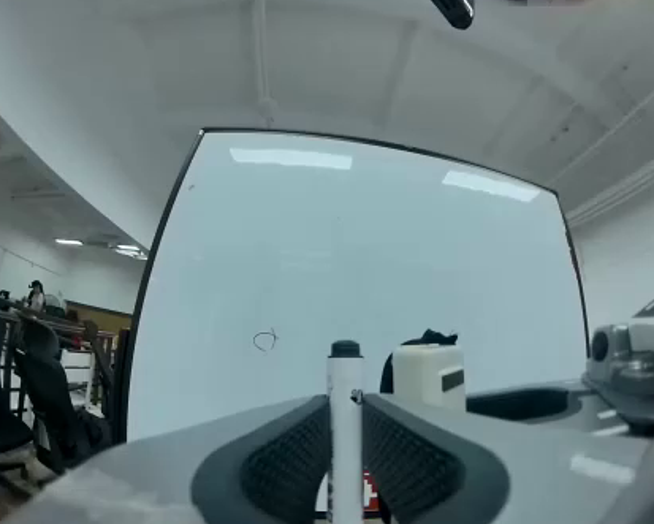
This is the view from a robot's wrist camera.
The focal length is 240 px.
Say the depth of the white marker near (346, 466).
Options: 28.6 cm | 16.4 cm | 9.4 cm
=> 9.4 cm
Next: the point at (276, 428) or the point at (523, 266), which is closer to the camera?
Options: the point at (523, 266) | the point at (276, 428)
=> the point at (276, 428)
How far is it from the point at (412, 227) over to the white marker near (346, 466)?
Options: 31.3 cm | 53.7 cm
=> 53.7 cm
